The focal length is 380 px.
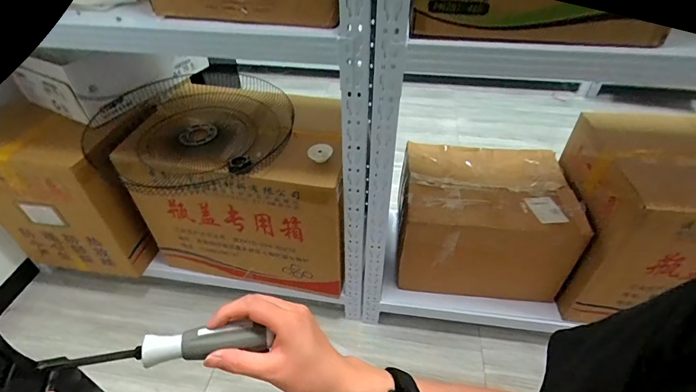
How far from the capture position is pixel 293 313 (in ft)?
1.172

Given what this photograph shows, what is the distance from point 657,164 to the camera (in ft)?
3.078

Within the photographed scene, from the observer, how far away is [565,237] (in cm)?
98.9

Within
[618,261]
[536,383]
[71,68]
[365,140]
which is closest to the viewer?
[365,140]

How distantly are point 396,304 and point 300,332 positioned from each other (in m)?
0.870

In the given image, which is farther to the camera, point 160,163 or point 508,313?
point 508,313

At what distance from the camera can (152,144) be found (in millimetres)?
969

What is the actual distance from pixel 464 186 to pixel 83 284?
4.651ft

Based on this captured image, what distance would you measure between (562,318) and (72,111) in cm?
153.8

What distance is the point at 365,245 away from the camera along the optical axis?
100.8cm

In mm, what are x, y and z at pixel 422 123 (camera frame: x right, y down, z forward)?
(416, -402, 2127)

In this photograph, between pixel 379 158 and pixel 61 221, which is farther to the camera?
pixel 61 221

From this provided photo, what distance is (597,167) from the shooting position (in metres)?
0.950

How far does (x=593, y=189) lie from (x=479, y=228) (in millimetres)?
314

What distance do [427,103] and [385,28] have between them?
1716 millimetres

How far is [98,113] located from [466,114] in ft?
5.794

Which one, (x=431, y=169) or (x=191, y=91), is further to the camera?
(x=191, y=91)

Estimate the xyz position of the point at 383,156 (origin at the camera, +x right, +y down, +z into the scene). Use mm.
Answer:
(76, -83, 806)

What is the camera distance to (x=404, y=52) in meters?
0.676

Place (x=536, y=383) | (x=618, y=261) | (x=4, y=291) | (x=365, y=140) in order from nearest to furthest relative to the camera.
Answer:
(x=365, y=140), (x=618, y=261), (x=536, y=383), (x=4, y=291)

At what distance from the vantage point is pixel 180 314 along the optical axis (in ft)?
4.287

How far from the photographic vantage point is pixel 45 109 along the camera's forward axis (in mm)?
1135

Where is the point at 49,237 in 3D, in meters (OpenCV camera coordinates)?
(-0.925, 0.130, 1.180)
